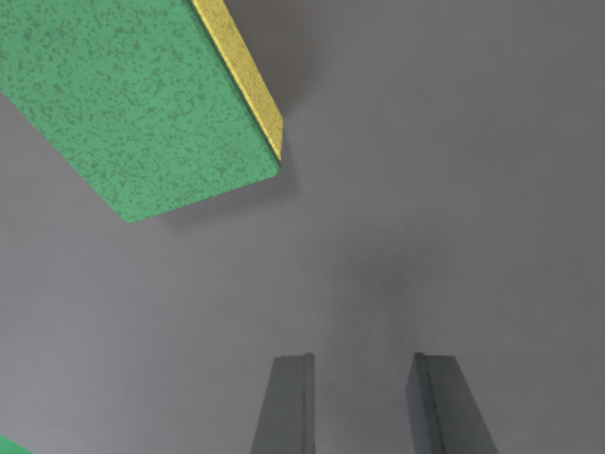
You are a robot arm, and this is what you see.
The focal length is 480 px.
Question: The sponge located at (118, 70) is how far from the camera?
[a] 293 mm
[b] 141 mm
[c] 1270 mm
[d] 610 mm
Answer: b

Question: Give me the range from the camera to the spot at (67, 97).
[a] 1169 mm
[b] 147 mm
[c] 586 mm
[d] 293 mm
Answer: b

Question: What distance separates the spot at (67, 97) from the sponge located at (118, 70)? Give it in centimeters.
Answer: 2.0 cm

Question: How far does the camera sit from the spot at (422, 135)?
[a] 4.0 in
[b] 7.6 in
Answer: b

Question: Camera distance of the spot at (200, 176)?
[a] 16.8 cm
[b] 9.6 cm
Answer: a

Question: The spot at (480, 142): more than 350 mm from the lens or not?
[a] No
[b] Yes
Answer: a

